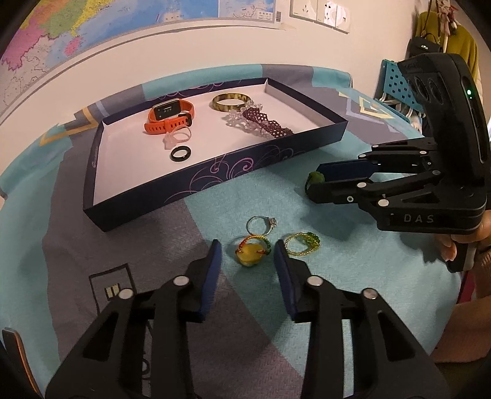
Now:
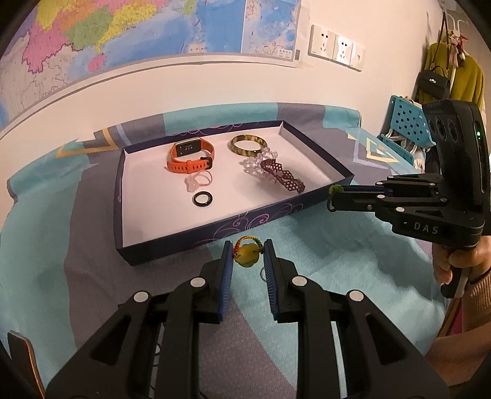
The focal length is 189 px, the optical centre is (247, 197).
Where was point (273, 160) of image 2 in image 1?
[257, 109]
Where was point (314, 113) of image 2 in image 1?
[302, 74]
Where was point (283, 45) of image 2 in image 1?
[263, 7]
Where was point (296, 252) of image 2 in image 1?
[288, 201]
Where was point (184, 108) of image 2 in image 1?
[163, 76]
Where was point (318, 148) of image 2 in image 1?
[306, 99]
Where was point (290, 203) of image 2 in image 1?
[277, 146]
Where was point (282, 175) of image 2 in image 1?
[268, 124]
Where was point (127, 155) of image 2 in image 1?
[106, 126]
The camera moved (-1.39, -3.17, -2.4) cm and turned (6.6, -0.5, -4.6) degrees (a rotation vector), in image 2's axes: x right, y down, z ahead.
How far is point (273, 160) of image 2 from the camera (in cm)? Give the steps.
Same point in image 1: (257, 109)
Lens distortion: too large to triangulate
Depth by eye ~ 25.1 cm
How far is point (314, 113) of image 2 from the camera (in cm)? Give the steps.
Same point in image 1: (302, 74)
Lens distortion: too large to triangulate
Depth by eye ~ 46.0 cm
